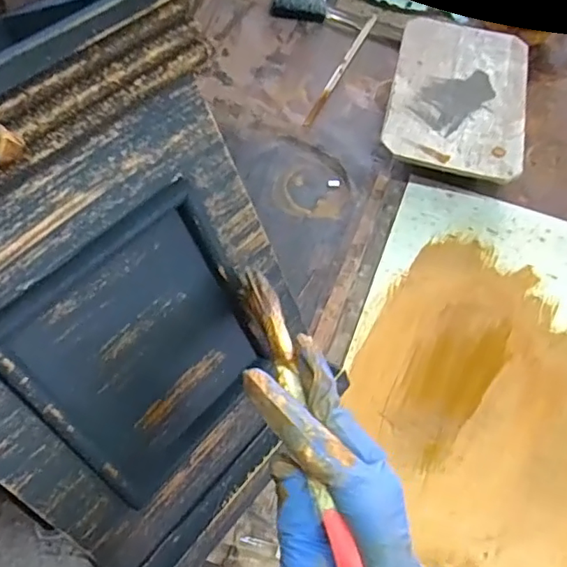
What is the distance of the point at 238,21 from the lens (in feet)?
2.483

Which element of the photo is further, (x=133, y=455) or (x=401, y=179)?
(x=401, y=179)

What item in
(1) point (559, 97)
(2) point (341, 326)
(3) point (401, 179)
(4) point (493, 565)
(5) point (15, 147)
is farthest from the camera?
(1) point (559, 97)

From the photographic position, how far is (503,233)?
0.621 meters

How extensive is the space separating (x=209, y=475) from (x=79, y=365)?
0.126 m

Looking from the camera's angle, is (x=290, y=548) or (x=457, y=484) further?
(x=457, y=484)

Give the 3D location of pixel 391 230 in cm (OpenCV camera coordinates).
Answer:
(12.1, -6.0, 61.8)

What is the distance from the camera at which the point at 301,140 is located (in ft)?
2.222

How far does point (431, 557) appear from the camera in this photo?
0.463 metres

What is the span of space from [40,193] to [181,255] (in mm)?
80

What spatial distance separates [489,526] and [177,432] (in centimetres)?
31.1

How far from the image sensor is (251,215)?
32.2cm

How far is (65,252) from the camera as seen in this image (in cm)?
25.1

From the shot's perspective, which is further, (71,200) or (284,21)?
(284,21)

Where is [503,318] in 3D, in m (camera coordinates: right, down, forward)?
(0.226, 0.036, 0.566)

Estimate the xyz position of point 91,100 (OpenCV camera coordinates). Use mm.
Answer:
(-82, -78, 234)

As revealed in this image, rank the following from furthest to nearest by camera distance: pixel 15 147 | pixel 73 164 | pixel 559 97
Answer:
pixel 559 97 → pixel 73 164 → pixel 15 147

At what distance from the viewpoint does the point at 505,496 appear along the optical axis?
0.491 meters

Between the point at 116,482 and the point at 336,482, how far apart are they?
0.447 ft

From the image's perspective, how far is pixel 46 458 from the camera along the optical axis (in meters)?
0.271

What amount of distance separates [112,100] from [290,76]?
52.8 cm

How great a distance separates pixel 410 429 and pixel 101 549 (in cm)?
29.8

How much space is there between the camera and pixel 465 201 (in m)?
0.641
